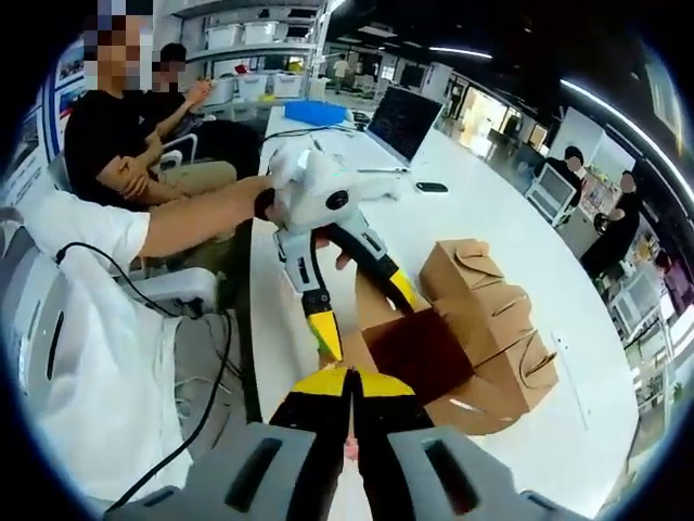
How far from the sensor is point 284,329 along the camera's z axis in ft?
0.935

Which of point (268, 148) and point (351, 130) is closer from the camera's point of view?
point (268, 148)

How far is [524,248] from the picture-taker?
0.542m

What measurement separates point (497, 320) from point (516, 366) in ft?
0.223

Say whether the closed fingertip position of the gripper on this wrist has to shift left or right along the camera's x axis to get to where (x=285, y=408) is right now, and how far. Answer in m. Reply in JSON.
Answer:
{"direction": "left", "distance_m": 0.035}

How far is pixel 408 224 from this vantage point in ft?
1.595

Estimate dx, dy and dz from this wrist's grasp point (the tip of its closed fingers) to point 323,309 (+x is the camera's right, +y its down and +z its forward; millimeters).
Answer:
(-36, -13, 69)

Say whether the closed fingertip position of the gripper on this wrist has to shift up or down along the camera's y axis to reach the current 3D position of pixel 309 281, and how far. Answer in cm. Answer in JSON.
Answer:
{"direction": "up", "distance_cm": 3.8}

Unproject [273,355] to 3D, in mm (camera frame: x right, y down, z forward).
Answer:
(-99, 117, 258)

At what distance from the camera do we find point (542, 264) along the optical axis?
1.687 ft

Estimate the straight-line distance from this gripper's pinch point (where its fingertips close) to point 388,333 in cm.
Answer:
11.3

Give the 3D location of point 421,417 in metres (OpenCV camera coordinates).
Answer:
(0.024, 0.053, 0.062)

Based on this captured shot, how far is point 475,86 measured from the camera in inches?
135.11

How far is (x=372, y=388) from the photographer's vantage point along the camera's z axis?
86mm

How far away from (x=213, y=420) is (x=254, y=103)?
208.2cm

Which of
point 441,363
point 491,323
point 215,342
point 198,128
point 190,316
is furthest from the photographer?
point 198,128

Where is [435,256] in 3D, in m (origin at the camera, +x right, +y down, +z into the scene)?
(0.132, -0.009, 0.348)

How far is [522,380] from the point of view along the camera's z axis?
19.5 cm

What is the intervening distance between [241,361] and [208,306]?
6.39 inches

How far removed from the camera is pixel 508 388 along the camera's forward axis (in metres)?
0.209

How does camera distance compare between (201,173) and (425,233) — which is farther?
(201,173)

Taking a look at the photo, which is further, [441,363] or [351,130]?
[351,130]

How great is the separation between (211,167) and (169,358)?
2.979 feet

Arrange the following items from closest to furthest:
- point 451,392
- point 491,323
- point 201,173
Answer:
point 451,392, point 491,323, point 201,173

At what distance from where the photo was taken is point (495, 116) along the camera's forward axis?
3690 millimetres

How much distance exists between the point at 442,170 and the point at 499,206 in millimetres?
250

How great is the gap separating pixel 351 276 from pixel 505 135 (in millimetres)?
5791
